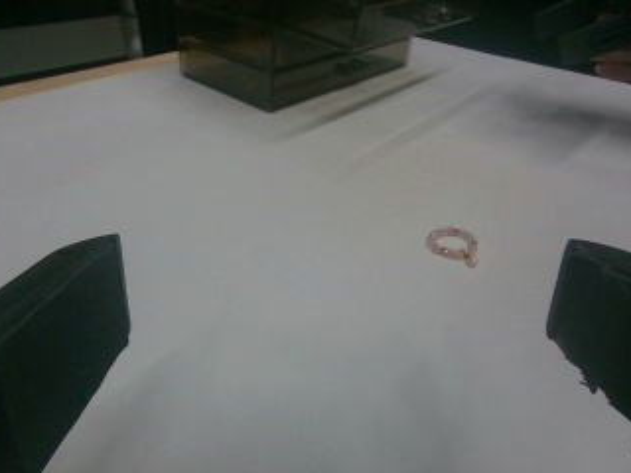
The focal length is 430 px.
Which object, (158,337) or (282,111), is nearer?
(158,337)

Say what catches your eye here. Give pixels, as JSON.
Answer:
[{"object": "small pink beaded ring", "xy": [454, 243]}]

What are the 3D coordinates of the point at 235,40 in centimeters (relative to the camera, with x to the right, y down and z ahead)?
(-6.9, -17.0, 36.7)

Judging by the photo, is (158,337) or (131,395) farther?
(158,337)

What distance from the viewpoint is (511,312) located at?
0.21 meters

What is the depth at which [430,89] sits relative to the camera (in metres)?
0.46

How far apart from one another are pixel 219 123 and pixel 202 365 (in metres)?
0.24

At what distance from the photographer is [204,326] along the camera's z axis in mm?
185

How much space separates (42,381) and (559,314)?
0.306 feet

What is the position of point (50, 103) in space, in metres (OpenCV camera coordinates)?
(-0.231, -0.116, 0.361)

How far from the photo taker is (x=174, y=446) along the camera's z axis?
0.470ft

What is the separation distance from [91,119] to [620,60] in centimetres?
46.5

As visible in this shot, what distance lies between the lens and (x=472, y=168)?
32.2 centimetres

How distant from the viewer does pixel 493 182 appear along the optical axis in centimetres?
30.8

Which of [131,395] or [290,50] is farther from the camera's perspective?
[290,50]

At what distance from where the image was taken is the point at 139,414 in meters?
0.15

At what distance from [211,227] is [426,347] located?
0.431ft

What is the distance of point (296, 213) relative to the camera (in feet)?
0.85
